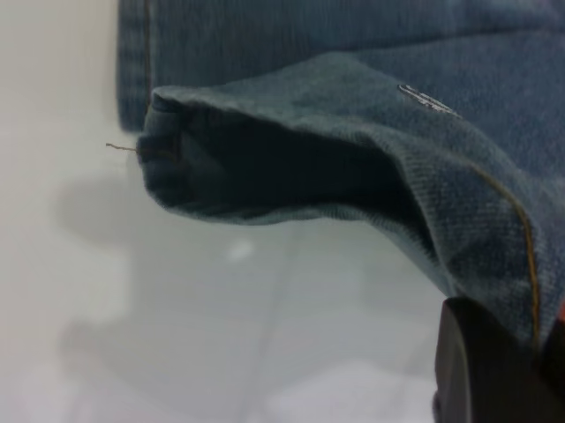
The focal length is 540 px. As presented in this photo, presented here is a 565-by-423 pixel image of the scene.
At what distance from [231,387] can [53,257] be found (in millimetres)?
105

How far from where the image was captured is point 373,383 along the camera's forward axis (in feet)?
0.934

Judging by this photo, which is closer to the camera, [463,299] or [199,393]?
[463,299]

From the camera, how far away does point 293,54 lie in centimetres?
25.8

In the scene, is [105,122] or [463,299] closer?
[463,299]

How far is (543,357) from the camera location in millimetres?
100

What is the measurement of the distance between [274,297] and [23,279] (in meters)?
0.117

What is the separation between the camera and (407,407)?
289mm

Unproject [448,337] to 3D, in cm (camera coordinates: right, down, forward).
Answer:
(3.5, 2.6, 12.0)

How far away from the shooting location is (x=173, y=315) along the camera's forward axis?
0.853 ft

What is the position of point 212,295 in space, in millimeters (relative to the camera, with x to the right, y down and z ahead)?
(-37, 38, 265)

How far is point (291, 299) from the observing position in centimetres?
27.5

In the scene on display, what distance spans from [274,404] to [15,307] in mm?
131

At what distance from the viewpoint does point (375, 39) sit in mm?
267

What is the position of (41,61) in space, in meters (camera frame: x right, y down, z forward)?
(-0.113, -0.072, 0.251)

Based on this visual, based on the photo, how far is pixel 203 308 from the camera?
0.264 metres

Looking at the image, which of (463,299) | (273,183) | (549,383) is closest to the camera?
(549,383)

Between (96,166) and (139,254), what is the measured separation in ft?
0.150

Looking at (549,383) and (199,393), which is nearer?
(549,383)

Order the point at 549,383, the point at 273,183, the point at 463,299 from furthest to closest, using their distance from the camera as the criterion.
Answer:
the point at 273,183, the point at 463,299, the point at 549,383

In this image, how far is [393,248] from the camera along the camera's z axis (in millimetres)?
289

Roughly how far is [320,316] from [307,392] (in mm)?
39

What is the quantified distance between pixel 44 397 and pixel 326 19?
221 millimetres
